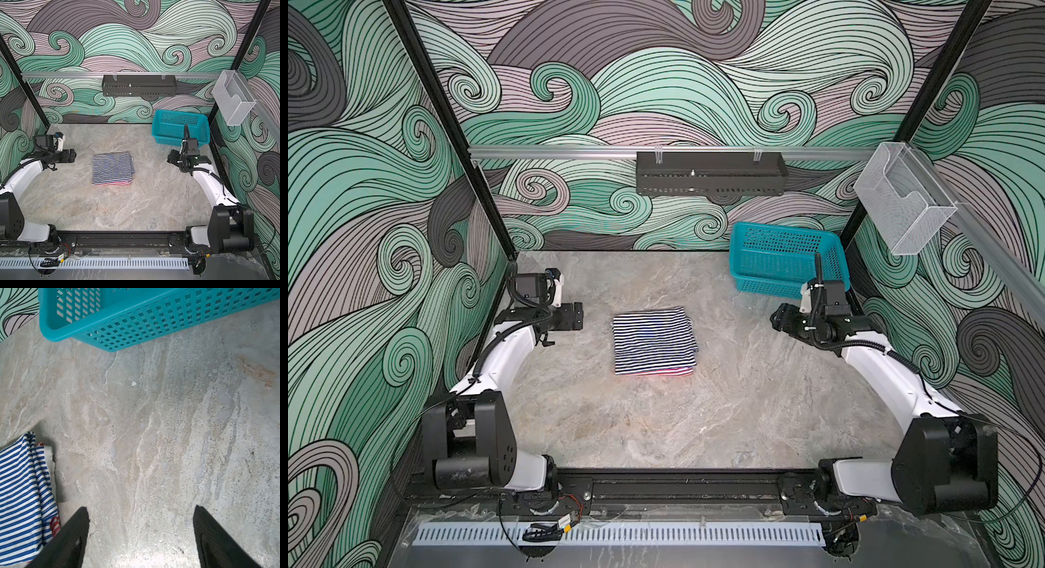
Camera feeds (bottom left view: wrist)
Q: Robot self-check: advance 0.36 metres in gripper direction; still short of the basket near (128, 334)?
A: No.
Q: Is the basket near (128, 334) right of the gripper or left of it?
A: Left.
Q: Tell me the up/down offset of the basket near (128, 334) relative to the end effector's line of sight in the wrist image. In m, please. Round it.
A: 0.10 metres up.
